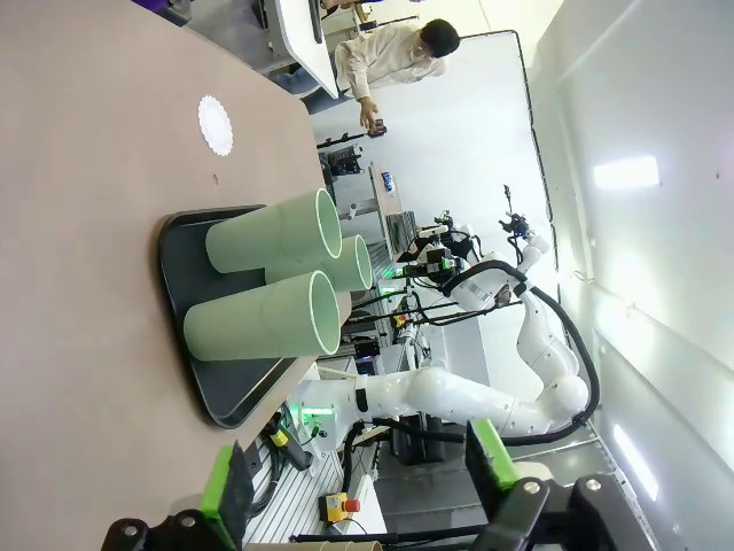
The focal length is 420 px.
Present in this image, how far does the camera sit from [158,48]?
0.424m

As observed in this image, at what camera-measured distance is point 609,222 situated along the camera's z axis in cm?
306.0

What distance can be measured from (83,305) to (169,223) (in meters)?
0.148

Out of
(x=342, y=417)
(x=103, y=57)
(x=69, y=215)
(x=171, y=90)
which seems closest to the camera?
(x=69, y=215)

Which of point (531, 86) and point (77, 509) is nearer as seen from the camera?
point (77, 509)

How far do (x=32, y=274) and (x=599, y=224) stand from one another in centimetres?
385.8

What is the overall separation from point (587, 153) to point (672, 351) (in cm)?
183.7

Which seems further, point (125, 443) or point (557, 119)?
point (557, 119)

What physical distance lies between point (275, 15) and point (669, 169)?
2.579 metres

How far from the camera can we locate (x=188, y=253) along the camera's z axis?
45.6 centimetres

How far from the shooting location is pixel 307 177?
3.329ft

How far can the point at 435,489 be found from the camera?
267.5cm

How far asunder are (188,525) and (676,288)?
3142mm

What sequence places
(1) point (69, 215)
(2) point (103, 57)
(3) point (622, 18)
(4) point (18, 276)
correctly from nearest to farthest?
(4) point (18, 276), (1) point (69, 215), (2) point (103, 57), (3) point (622, 18)

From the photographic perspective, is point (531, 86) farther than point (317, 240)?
Yes

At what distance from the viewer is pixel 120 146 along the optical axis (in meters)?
0.356

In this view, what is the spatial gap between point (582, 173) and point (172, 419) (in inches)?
153.73

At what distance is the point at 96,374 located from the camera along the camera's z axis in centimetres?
29.2

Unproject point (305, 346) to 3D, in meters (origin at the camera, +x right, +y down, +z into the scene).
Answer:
(-0.051, 0.058, 0.390)

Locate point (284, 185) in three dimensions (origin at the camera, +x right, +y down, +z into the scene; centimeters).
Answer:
(-15.3, -20.4, 83.1)

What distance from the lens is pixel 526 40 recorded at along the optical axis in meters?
3.176

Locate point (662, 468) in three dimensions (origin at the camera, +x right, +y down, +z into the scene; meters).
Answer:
(2.421, 1.471, 2.464)

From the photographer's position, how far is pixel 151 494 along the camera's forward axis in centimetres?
31.7
